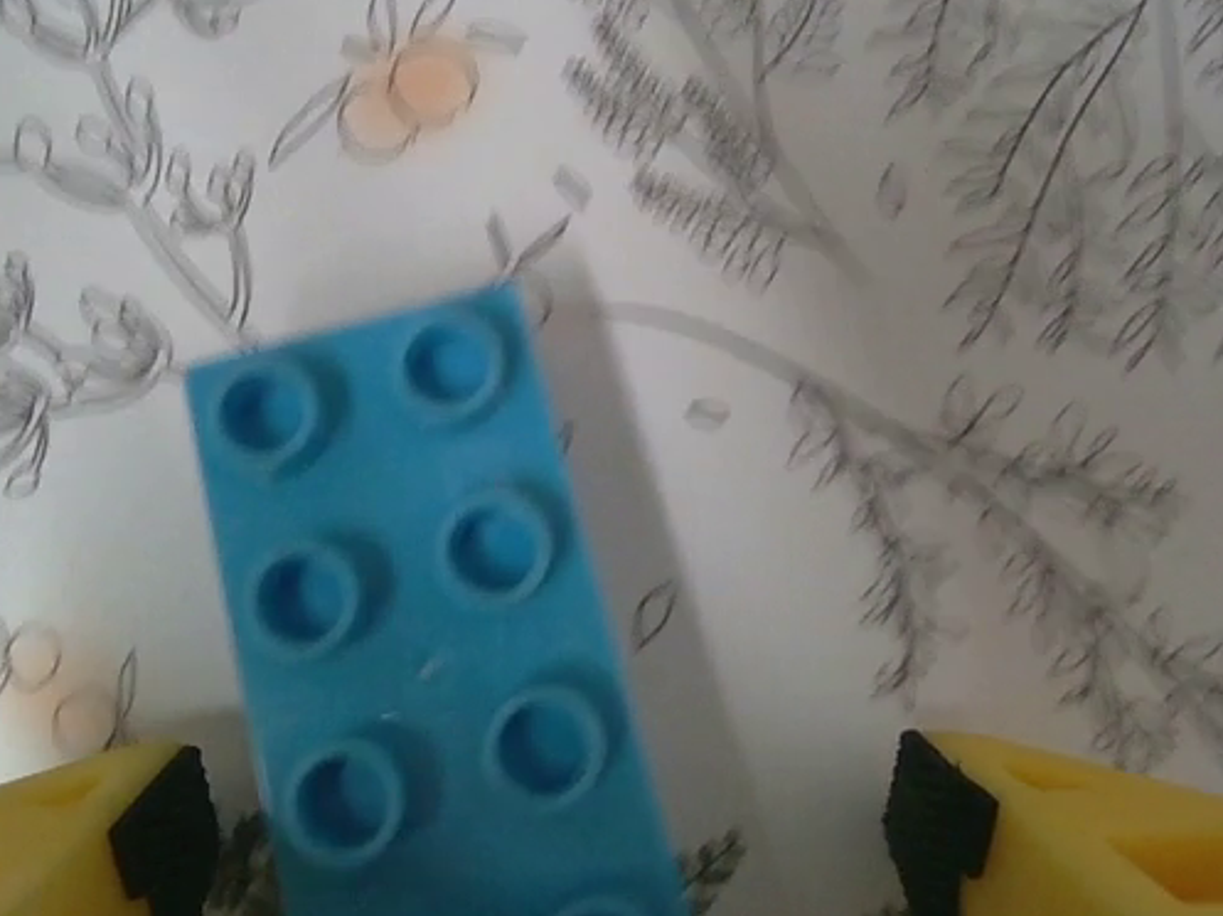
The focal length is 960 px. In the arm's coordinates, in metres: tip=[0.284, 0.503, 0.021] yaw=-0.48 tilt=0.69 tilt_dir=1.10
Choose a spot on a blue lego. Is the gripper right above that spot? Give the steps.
Blue lego: at (424, 739)
Going straight down, the gripper lands at: (553, 784)
Offset right in the picture ≈ -0.011 m
Offset up in the picture ≈ 0.006 m
Picture right, in the arm's axes = (cos(yaw), sin(yaw)) = (cos(-0.48), sin(-0.48)) = (0.887, -0.462)
Picture up, in the arm's axes = (-sin(yaw), cos(yaw)) = (0.462, 0.887)
Move = offset right · picture right + offset up · picture up = -0.011 · (0.887, -0.462) + 0.006 · (0.462, 0.887) = (-0.007, 0.010) m
Target = tip + move = (0.284, 0.503) + (-0.007, 0.010) = (0.277, 0.513) m
Distance to move = √((-0.007)² + 0.010²) = 0.012 m
Lined up (within 0.02 m)? 0.012 < 0.02, so yes
